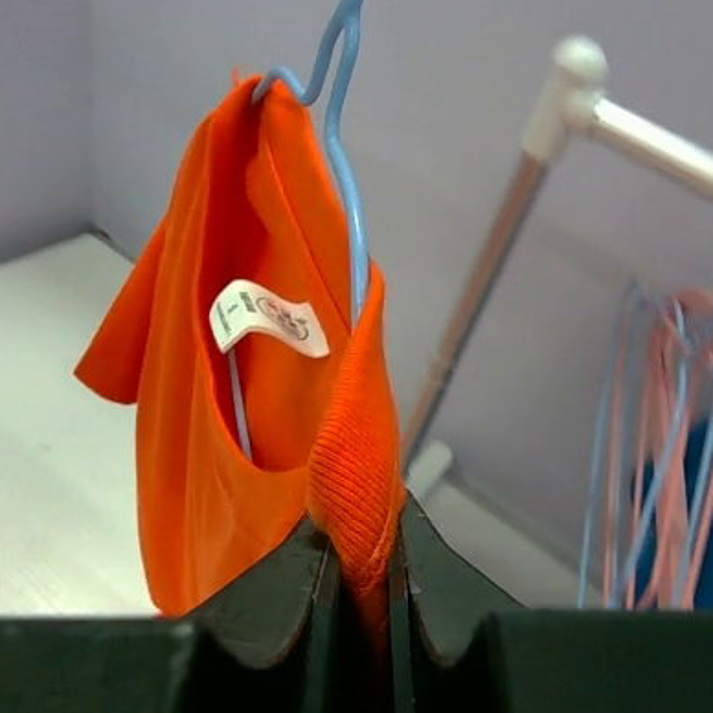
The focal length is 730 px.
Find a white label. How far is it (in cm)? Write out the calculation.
Pixel: (247, 309)
Edge pixels: (210, 314), (316, 321)
Size in the image = √((316 - 210)² + (321 - 314)²) = 106 px
Real size ≈ 2.7 cm
Depth = focal length × real size / size in the image = 730 × 2.7 / 106 = 18.6 cm
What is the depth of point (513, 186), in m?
0.437
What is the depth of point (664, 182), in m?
0.582
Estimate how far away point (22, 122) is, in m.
0.875
